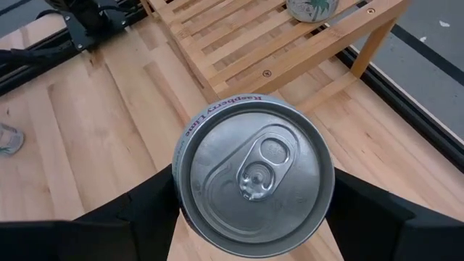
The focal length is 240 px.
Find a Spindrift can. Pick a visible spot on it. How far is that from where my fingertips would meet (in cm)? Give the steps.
Where the fingertips would meet: pixel (252, 171), depth: about 10.9 cm
Spindrift can: pixel (254, 167), depth: about 9.0 cm
Ahead = object depth - fingertip depth = 9.0 - 10.9 = -1.9 cm
Right of the fingertips: about -0.1 cm
Down from the fingertips: about -0.4 cm
Straight-line distance = sqrt(ahead^2 + right^2 + down^2) = sqrt((-1.9)^2 + (-0.1)^2 + (-0.4)^2) = 1.9 cm
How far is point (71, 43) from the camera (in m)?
0.521
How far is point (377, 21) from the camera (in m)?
0.268
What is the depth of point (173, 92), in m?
0.461
